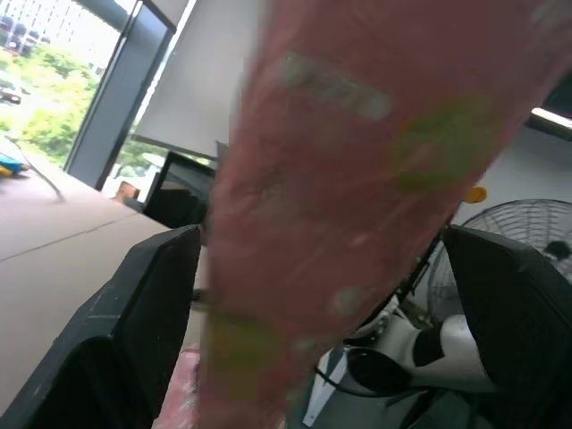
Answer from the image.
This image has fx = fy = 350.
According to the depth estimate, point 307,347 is 10 centimetres from the camera.
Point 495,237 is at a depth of 8 centimetres.
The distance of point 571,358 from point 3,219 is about 61 centimetres.
